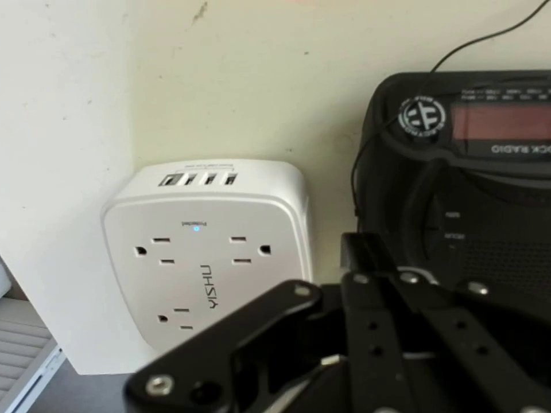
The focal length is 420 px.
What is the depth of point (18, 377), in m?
1.079
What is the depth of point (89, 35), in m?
0.198
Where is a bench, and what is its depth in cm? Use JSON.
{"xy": [239, 86], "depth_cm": 20.1}
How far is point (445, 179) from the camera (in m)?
0.163
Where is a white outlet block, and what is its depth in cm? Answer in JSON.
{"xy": [210, 241], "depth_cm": 19.9}
